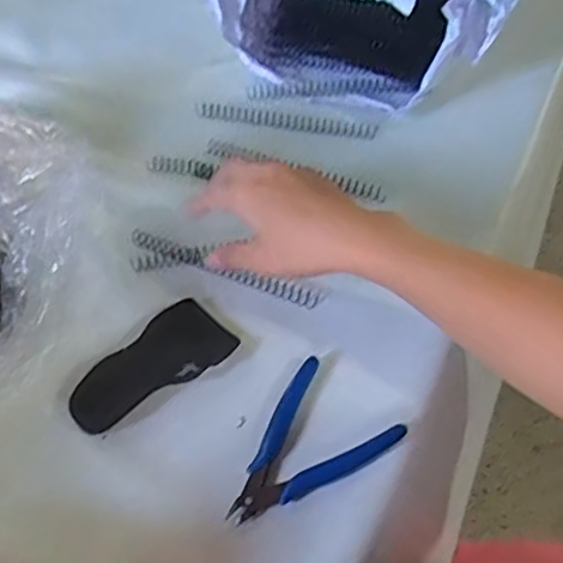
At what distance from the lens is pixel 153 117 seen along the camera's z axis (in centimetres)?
63.2

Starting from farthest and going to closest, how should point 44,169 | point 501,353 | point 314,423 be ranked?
1. point 44,169
2. point 314,423
3. point 501,353

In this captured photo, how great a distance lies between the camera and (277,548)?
393 mm

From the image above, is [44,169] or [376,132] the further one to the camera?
[376,132]

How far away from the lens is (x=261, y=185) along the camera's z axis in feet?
1.46

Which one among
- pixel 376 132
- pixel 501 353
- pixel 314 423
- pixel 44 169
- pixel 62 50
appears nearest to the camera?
pixel 501 353

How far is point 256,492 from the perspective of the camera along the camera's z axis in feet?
1.34

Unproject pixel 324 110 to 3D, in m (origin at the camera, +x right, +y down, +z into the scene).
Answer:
(0.037, -0.139, 0.621)

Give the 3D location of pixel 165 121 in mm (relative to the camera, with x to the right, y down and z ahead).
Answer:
(-99, -131, 628)

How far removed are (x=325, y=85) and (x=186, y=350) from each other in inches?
11.30

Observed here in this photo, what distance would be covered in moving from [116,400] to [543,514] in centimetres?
97.7

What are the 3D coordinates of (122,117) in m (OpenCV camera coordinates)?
(-0.138, -0.135, 0.635)

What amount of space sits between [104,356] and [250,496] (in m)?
0.14

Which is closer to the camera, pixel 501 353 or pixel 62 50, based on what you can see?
pixel 501 353

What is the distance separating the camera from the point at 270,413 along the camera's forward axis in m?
0.45

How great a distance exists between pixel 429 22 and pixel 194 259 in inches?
10.89

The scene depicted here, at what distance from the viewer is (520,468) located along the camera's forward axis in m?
1.18

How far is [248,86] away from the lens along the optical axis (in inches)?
25.38

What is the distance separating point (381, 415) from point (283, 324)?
0.10 meters

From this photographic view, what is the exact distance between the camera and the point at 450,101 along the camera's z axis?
1.926 feet

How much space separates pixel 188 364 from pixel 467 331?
18.6cm

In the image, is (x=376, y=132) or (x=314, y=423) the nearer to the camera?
(x=314, y=423)

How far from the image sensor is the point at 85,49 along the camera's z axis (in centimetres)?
72.1
